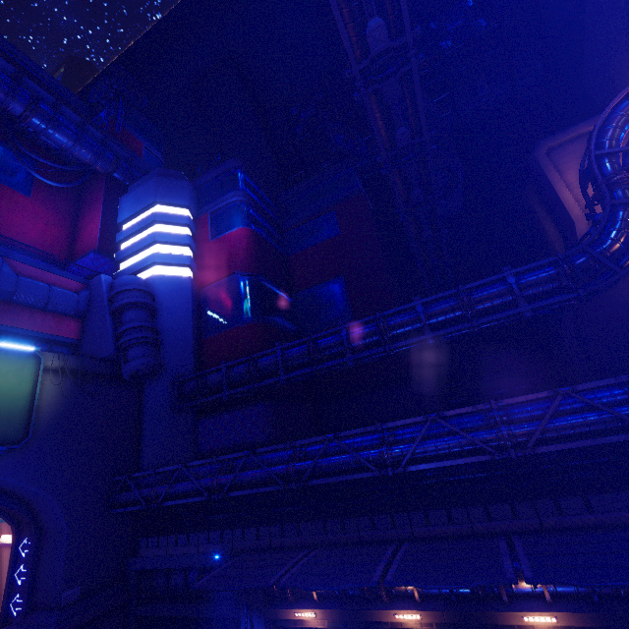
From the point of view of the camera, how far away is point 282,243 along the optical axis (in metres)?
38.6

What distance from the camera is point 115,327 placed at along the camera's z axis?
2383cm

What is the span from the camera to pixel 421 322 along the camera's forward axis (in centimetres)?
1909

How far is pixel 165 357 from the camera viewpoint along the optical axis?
26.9 m

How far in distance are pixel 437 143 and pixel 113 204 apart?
121 feet

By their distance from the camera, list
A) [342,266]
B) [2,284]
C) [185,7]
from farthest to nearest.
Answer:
1. [185,7]
2. [342,266]
3. [2,284]

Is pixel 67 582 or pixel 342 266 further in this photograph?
pixel 342 266

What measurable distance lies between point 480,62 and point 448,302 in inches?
1930

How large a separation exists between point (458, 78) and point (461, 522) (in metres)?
58.6

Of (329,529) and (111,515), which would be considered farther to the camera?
(111,515)

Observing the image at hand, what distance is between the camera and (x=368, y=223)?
33.9 m

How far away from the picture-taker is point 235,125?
182 ft

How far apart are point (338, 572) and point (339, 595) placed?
16.8 ft

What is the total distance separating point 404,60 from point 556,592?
22.0m

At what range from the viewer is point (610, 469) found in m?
13.0

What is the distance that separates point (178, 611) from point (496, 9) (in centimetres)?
7420

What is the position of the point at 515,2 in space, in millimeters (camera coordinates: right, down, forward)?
(27939, -43377, 43719)

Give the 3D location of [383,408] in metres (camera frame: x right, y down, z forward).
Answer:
(5.98, 8.10, 27.14)

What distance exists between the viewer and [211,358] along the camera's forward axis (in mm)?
27844

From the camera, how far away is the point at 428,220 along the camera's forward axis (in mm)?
26312

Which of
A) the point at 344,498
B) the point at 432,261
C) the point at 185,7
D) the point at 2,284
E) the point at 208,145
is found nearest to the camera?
the point at 344,498

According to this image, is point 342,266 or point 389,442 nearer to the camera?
point 389,442

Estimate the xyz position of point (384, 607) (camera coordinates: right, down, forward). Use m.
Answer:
(3.15, 13.13, 14.08)
